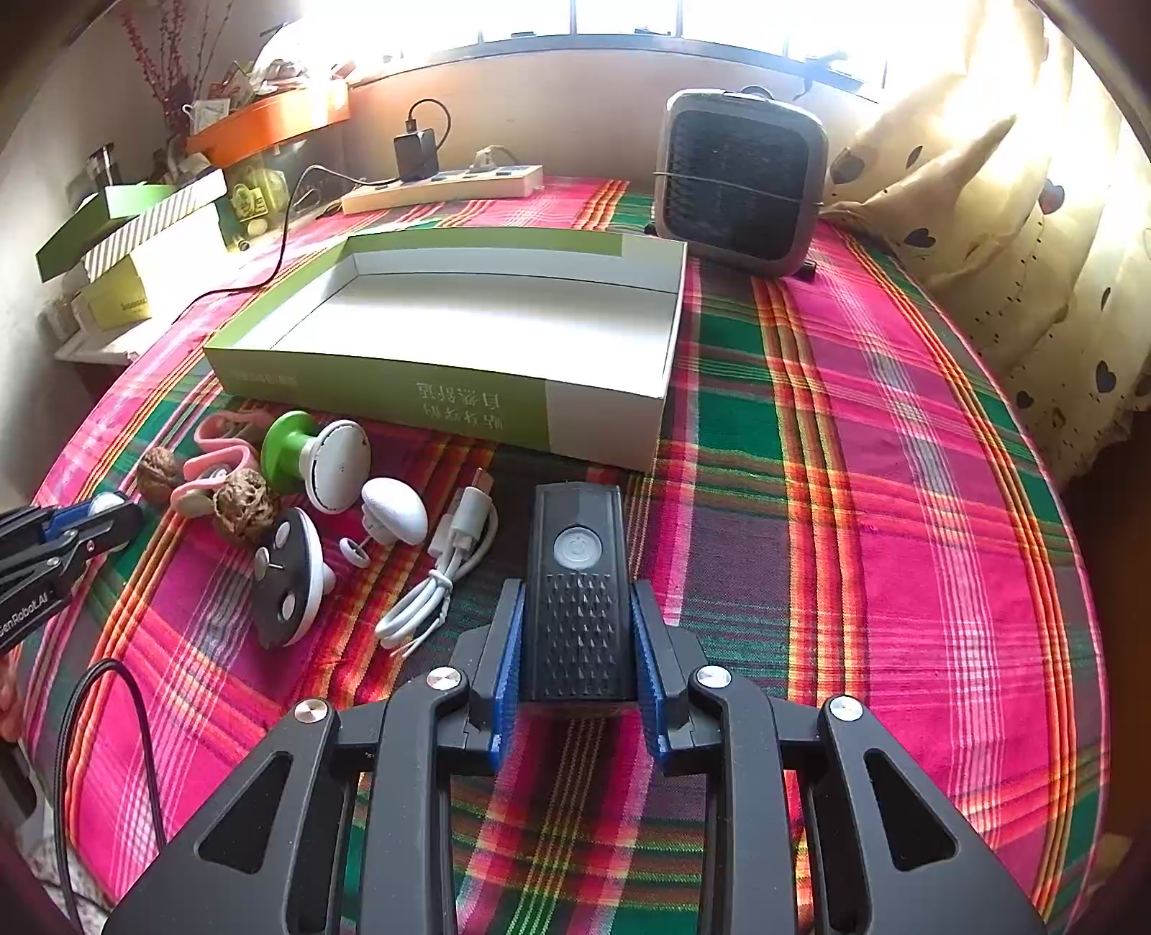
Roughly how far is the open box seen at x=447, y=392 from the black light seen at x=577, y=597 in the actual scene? 87 mm
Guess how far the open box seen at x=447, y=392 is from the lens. 152 mm
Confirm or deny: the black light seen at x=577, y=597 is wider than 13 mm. yes
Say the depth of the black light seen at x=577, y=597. 109 mm
